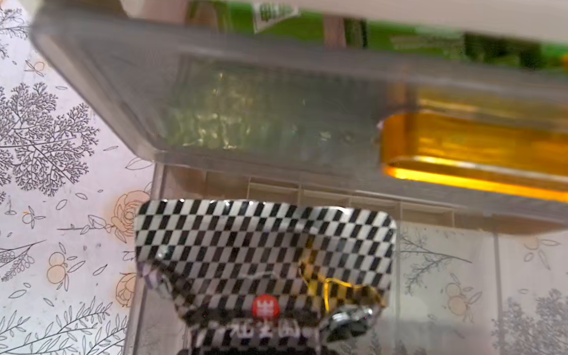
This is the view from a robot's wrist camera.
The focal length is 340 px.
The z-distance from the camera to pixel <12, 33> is 8.3 in.
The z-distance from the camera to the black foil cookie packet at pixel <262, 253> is 3.4 in.
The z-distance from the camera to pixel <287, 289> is 3.4 in.
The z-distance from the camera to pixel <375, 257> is 3.4 in.
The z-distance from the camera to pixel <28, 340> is 6.6 in.
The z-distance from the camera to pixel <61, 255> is 7.1 in.
